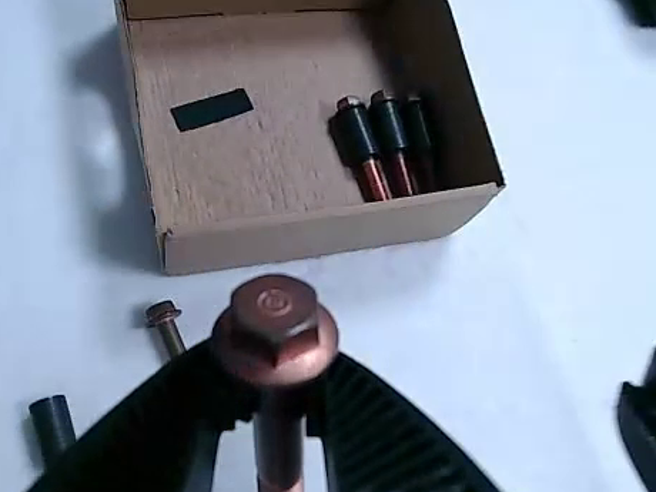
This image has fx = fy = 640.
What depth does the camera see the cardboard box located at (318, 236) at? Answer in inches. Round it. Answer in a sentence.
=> Relative to the camera, the cardboard box located at (318, 236) sits at a depth of 14 in.
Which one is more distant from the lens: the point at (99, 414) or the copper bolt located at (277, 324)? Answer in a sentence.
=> Comparing the point at (99, 414) with the copper bolt located at (277, 324), the object at greater depth is the point at (99, 414).
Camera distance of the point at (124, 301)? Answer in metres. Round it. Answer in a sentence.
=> The distance between the lens and the point at (124, 301) is 0.37 m.
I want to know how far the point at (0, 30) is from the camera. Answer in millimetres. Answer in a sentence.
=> The range from the camera to the point at (0, 30) is 421 mm.
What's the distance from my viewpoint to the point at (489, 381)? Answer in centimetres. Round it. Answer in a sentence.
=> In camera coordinates, the point at (489, 381) has a depth of 39 cm.
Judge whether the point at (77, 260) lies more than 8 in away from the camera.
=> yes
